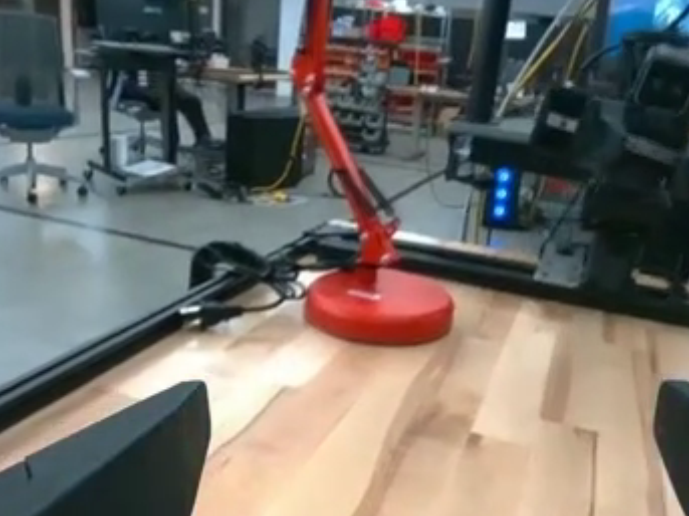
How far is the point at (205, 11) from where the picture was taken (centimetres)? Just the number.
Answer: 462.9
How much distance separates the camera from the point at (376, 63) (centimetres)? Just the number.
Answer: 497.2
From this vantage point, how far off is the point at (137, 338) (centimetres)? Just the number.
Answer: 54.2
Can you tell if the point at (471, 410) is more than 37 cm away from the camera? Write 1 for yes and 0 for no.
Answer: 1
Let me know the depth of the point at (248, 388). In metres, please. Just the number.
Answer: 0.497
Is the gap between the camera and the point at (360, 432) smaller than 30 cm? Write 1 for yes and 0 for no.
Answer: 0
